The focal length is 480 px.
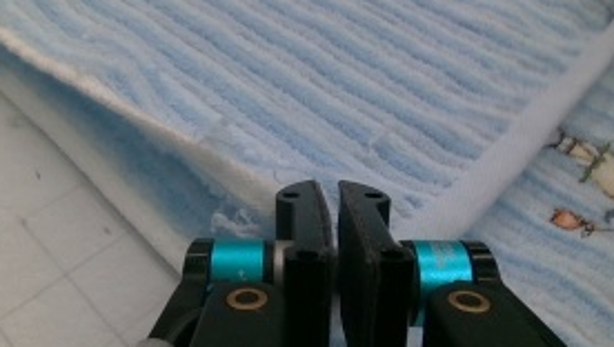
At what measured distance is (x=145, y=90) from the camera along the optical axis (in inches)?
6.62

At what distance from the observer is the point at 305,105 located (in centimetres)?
18.2

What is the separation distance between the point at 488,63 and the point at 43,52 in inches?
6.90

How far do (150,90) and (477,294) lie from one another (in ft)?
0.440

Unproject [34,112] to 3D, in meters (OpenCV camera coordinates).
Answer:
(-0.092, -0.021, 0.159)

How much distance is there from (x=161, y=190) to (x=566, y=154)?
145 millimetres

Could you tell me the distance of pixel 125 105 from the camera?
0.453ft

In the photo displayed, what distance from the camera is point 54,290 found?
0.121 meters

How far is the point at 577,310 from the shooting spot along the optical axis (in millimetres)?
139

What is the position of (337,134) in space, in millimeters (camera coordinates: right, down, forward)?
(10, -14, 174)

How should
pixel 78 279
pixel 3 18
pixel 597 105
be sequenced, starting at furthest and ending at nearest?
pixel 597 105 → pixel 3 18 → pixel 78 279

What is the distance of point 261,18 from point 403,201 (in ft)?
0.375

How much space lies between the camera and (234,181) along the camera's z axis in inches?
5.01

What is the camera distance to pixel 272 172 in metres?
0.147

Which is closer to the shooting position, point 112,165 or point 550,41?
point 112,165

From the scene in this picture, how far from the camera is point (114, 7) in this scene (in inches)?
7.99

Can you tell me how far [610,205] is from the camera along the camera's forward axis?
169 millimetres

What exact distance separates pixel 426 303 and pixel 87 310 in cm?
8.6

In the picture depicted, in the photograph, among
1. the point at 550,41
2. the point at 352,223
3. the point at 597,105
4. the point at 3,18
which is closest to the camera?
the point at 352,223

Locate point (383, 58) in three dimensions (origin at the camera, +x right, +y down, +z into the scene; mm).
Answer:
(32, -48, 208)

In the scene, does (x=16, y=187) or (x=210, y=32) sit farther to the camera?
(x=210, y=32)

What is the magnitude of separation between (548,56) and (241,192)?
0.163m

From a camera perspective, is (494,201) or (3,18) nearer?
(494,201)
